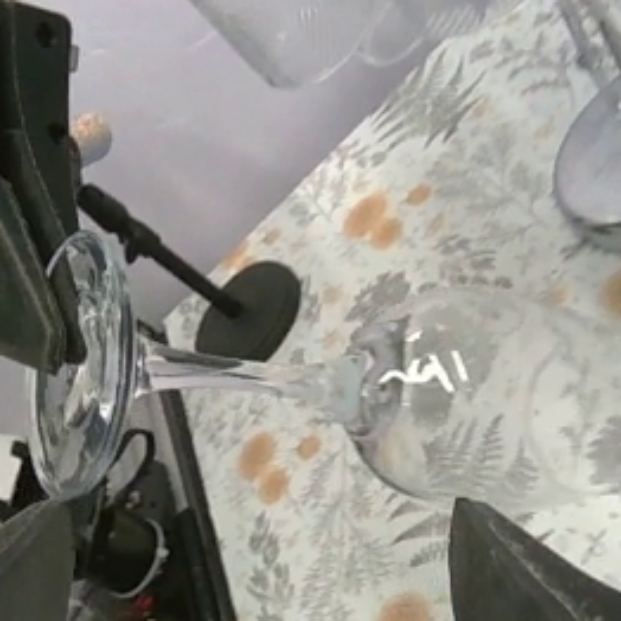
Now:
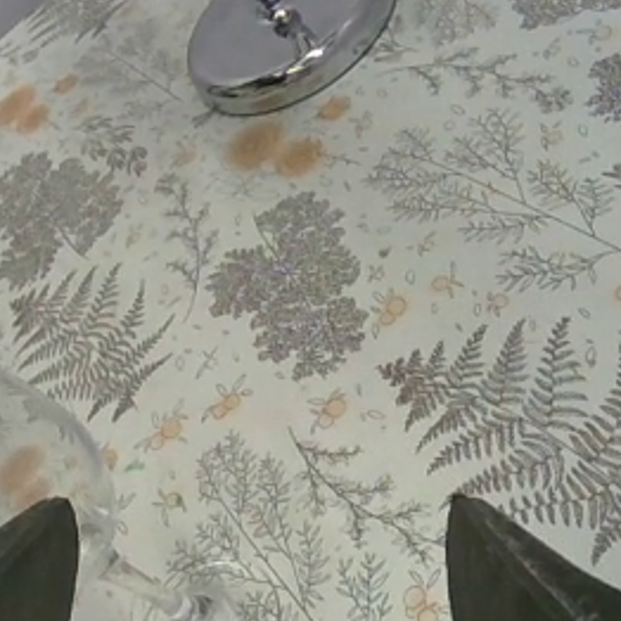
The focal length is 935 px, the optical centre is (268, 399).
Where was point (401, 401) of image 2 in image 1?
out of view
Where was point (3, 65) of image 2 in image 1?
[352, 167]
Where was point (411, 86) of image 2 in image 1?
out of view
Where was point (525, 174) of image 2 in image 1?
out of view
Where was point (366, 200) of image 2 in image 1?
out of view
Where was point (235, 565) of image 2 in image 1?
out of view
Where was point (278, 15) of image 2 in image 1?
out of view
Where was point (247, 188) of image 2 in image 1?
out of view
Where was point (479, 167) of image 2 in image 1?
out of view
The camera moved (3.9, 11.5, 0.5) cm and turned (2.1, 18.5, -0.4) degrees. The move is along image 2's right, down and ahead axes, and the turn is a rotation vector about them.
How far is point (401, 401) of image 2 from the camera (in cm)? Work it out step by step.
Same point in image 1: out of view, so can't triangulate
Depth: about 42.9 cm
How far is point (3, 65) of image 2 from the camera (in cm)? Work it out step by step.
Same point in image 1: (352, 167)
Lens distortion: small
Without the rotation = (352, 167) rotated by (-2.1, -18.5, 0.4) degrees = (48, 198)
Parallax in y = 198 - 65 = 133 px
Pixels from centre = 198 - 399 = -201 px
Depth = (focal length * move down - pixels from centre * move ahead) / parallax = (935 * 11.5 - (-201) * 0.5) / 133 = (10752.5 - (-100.5)) / 133 = 10853 / 133 = 81.6 cm
